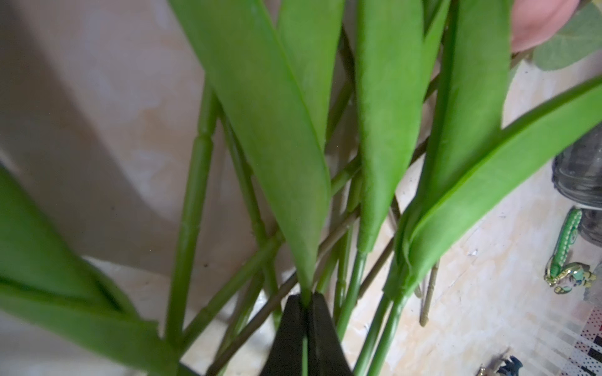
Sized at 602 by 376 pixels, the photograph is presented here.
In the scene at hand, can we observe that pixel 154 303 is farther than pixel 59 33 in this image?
Yes

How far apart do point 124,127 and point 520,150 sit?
0.424 feet

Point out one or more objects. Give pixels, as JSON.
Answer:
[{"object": "thin tulip stem", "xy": [304, 354]}]

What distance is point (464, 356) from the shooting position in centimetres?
22.5

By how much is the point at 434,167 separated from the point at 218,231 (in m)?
0.087

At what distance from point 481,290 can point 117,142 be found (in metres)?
0.295

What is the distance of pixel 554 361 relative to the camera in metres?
0.425

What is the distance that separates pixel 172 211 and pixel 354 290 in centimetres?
8.5

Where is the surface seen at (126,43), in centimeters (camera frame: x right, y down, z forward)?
(-5.2, -3.9, 6.2)

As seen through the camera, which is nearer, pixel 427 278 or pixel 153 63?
pixel 153 63

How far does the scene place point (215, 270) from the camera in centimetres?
8.9

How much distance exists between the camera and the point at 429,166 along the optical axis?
81 millimetres

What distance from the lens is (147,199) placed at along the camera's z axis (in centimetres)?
7.4

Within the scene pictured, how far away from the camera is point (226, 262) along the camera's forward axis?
91mm

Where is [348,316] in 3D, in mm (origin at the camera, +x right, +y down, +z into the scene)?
(22, 62, 107)

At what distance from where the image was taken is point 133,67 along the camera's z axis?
0.211 feet

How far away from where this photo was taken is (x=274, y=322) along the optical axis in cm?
10.3

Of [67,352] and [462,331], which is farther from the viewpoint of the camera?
[462,331]
